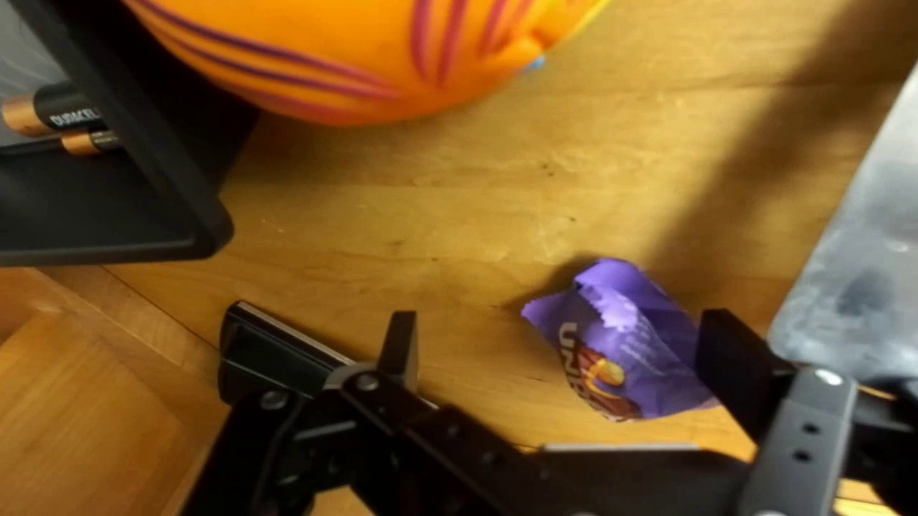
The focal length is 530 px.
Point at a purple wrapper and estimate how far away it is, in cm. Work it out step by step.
Location: (620, 332)
Endpoints: (578, 274), (673, 413)
Apparent span = √((673 − 578)² + (413 − 274)²) = 168 px
Physical span ≈ 5.0 cm
Distance = focal length × physical span / apparent span = 530 × 5.0 / 168 = 15.8 cm
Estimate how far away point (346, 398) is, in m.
0.11
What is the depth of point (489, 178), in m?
0.15
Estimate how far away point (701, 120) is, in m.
0.12
